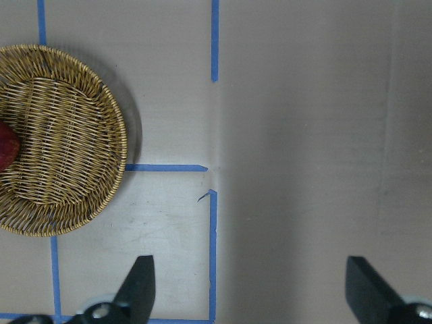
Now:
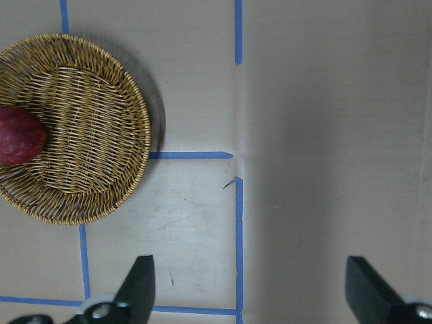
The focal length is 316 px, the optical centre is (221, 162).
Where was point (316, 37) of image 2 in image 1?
[287, 59]
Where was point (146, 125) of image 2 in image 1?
[122, 138]
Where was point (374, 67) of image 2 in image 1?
[340, 89]
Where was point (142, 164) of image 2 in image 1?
[117, 176]
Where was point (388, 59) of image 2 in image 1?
[353, 82]
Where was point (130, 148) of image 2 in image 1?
[106, 160]
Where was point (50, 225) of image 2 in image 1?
[21, 237]
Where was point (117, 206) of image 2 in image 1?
[91, 218]
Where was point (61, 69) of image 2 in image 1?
[37, 80]
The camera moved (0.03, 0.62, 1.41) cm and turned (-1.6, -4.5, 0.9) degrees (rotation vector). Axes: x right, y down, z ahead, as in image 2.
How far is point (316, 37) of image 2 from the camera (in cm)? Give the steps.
Same point in image 1: (287, 59)
Lens distortion: small
Corrected for the turn = (287, 59) rotated by (1.6, 4.5, -0.9) degrees = (312, 46)
Disparity in y = 46 − 37 = 9 px, too small to triangulate
Depth ≈ 39.2 cm
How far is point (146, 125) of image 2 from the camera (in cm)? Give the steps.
Same point in image 1: (122, 138)
Lens distortion: small
Corrected for the turn = (122, 138) rotated by (1.6, 4.5, -0.9) degrees = (148, 131)
Disparity in y = 131 − 125 = 6 px, too small to triangulate
Depth ≈ 39.8 cm
